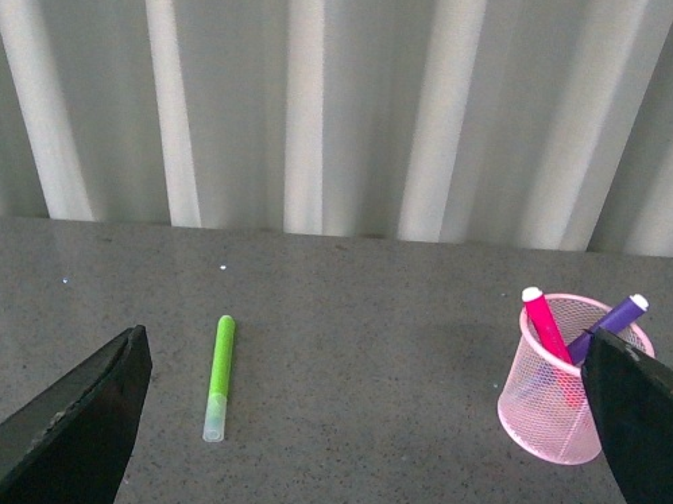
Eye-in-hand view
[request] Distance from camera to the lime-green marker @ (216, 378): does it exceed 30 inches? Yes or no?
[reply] no
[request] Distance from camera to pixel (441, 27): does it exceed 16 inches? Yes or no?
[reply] yes
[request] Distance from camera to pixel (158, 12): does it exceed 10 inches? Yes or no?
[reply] yes
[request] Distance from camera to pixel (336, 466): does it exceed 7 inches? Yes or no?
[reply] yes
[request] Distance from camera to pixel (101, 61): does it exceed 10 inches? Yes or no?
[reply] yes
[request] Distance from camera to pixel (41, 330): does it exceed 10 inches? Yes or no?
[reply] yes
